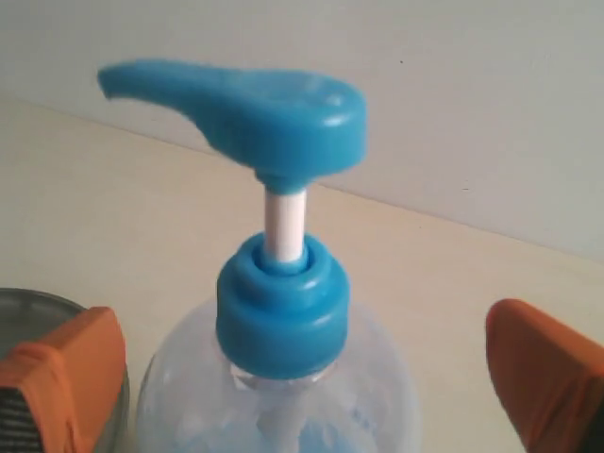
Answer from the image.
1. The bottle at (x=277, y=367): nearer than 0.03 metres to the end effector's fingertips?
yes
